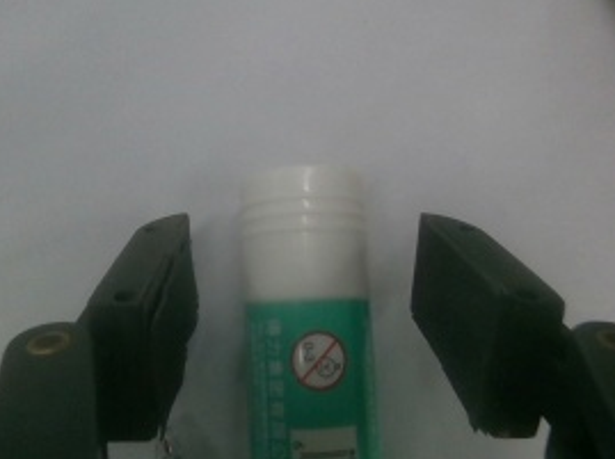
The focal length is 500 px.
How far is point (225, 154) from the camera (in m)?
0.119
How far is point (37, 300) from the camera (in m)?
0.110
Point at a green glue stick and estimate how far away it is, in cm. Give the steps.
Pixel: (305, 261)
Edge pixels: (248, 334), (369, 329)
Apparent size = √((369 − 248)² + (334 − 329)²) = 121 px
Real size ≈ 2.3 cm
Depth = focal length × real size ÷ apparent size = 500 × 2.3 ÷ 121 = 9.5 cm
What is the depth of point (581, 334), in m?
0.065
